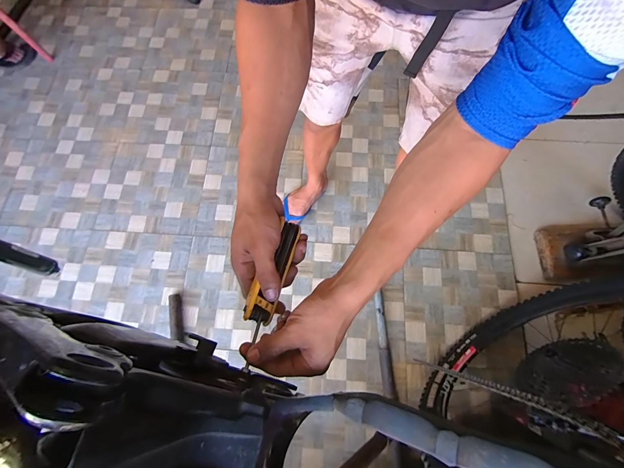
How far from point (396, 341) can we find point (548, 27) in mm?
963

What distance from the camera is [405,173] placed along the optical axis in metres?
0.33

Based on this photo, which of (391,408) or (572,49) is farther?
(391,408)

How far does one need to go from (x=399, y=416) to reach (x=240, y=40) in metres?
0.41

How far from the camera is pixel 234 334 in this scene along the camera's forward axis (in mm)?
1031

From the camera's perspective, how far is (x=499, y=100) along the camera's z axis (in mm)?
262

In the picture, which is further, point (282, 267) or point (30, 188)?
point (30, 188)

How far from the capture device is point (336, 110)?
0.69m

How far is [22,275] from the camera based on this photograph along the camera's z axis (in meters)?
1.10

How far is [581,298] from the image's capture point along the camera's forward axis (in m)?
0.84

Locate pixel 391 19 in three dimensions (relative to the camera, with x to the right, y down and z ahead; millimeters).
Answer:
(128, -347, 479)

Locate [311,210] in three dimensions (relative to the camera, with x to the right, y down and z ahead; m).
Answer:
(-0.003, -0.089, 1.148)

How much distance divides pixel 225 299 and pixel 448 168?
3.069 feet

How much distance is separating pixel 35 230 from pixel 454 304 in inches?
63.74

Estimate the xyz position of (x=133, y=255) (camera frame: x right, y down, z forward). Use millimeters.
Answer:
(-679, 80, 1125)

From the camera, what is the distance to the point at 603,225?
1.08m

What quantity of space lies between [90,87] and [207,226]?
920 millimetres

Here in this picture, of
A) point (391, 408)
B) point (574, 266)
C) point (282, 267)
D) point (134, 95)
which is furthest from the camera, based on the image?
point (134, 95)

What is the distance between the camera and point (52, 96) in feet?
4.46

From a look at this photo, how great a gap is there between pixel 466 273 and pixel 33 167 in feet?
5.86

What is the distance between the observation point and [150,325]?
1.04 meters

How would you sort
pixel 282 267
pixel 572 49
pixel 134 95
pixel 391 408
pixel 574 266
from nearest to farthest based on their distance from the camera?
pixel 572 49 < pixel 391 408 < pixel 282 267 < pixel 574 266 < pixel 134 95

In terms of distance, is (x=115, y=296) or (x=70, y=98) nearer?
(x=115, y=296)
